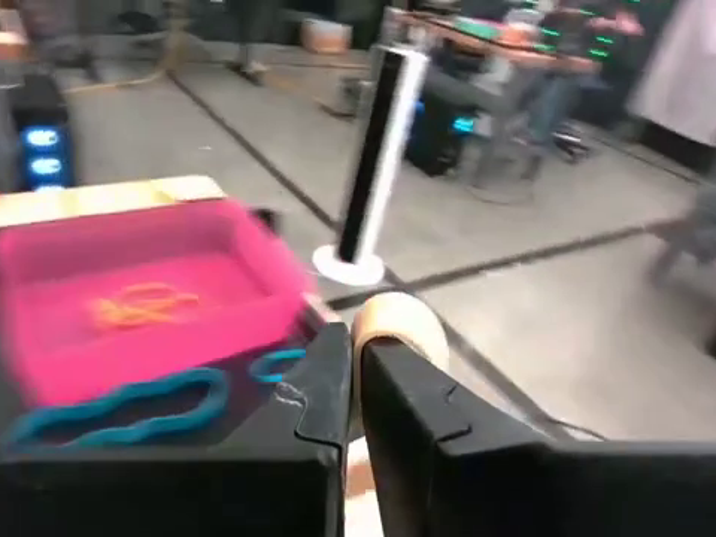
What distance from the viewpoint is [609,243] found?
2.999 m

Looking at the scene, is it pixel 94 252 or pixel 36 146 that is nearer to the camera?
pixel 94 252

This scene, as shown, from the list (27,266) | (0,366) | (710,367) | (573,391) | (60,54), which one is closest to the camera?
(0,366)

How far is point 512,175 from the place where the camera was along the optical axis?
362.9cm

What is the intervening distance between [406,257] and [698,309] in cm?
149.6

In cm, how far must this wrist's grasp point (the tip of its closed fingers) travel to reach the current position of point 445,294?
211.2

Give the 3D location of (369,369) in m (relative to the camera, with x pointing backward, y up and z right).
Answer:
(-0.089, -0.018, 0.002)

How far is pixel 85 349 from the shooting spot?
1.121 feet

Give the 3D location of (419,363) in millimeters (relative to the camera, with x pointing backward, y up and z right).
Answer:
(-83, -16, 10)

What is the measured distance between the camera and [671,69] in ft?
12.995

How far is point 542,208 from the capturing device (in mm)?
3257

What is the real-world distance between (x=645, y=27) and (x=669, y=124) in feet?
2.562

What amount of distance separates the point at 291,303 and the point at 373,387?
377 mm

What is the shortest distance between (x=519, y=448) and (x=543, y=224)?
3.218 metres

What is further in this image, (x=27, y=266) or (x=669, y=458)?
(x=27, y=266)

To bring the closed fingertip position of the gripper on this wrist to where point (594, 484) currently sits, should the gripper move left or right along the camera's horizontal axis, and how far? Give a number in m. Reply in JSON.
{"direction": "right", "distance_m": 0.016}

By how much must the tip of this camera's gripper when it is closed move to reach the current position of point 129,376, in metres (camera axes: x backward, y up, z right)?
(-0.275, -0.071, -0.190)

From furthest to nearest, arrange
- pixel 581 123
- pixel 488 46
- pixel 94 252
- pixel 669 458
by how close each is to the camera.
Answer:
pixel 581 123 > pixel 488 46 > pixel 94 252 > pixel 669 458

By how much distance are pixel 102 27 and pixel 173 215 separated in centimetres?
427.7

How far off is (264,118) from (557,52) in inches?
78.19

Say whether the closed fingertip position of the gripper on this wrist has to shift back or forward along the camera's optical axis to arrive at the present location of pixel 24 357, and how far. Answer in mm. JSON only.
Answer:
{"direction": "forward", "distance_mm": 212}

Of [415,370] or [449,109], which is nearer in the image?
[415,370]

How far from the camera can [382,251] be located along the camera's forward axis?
7.813ft

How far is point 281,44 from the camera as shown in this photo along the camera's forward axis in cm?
449.1

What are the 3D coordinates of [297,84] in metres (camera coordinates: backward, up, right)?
(-4.472, 1.714, -0.567)

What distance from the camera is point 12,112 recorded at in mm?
1532

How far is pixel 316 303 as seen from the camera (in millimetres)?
520
